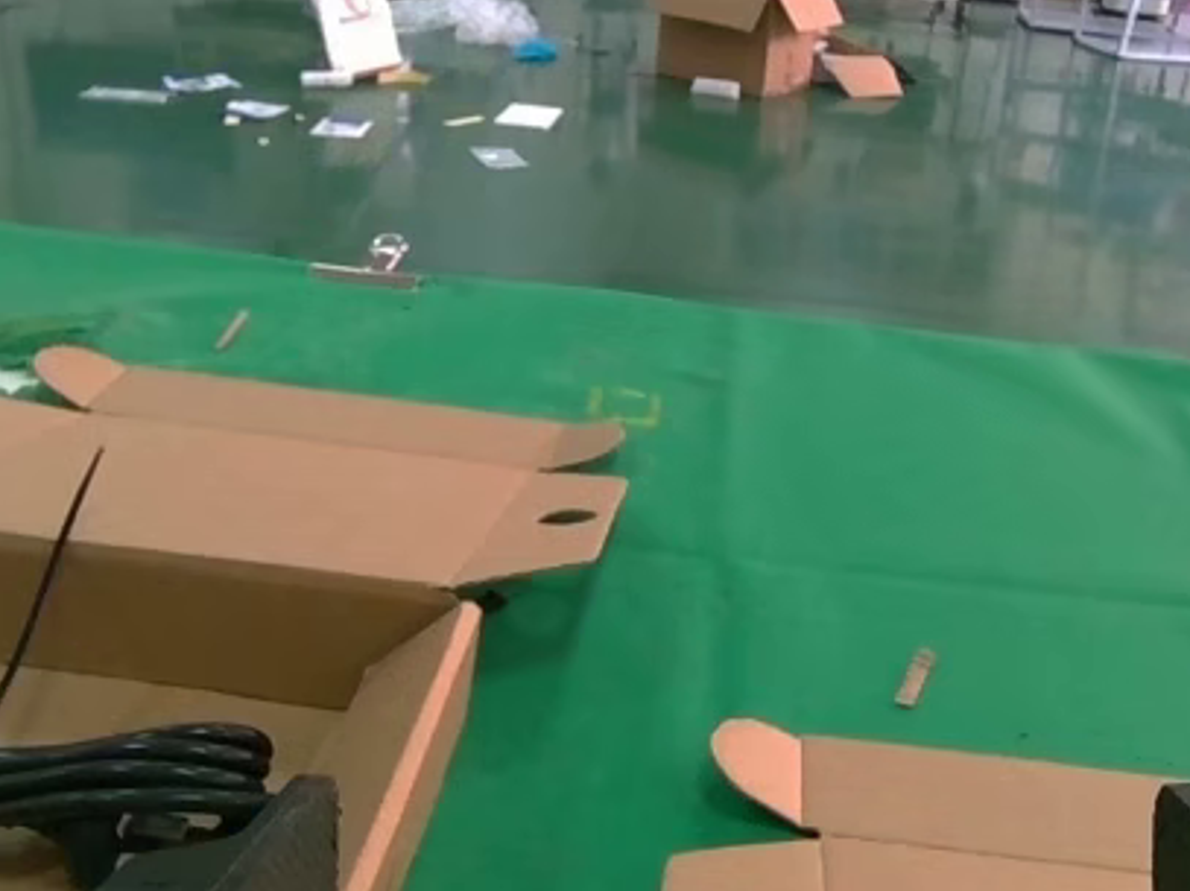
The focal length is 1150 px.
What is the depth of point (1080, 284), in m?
2.944
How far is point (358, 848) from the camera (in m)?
0.283
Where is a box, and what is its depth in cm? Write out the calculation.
Position in the image: (735, 33)
Edge pixels: (658, 27), (815, 44)
Size in the image = sqrt((815 - 658)^2 + (44 - 27)^2) = 158 px
Actual size ≈ 56.0 cm
Distance = focal length * actual size / size in the image = 1150 * 56.0 / 158 = 407.6 cm
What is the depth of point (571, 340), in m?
0.695
